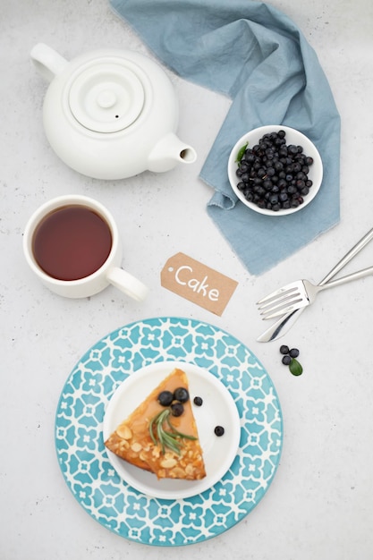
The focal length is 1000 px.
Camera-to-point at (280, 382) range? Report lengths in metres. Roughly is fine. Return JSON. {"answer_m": 1.16}
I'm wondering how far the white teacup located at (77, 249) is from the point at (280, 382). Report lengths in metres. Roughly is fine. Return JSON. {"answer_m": 0.28}
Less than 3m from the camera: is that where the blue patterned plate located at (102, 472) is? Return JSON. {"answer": true}
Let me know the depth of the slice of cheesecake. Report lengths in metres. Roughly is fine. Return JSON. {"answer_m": 1.06}
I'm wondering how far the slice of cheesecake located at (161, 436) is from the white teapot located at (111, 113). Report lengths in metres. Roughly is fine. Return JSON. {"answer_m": 0.36}
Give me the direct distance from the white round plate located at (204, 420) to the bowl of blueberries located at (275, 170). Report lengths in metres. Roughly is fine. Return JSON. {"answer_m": 0.30}
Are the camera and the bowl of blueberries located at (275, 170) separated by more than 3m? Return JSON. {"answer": false}
